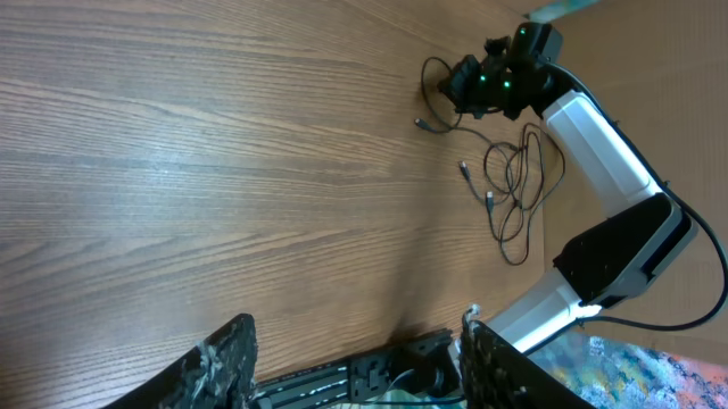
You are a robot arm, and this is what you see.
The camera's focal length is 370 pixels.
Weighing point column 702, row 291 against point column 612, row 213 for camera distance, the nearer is point column 612, row 213.
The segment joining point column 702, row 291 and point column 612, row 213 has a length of fifty-two centimetres.
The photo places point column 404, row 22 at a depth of seventy centimetres.
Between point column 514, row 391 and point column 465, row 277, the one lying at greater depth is point column 465, row 277.
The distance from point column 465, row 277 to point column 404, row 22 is fifty-three centimetres.
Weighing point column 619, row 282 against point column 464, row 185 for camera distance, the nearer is point column 619, row 282.
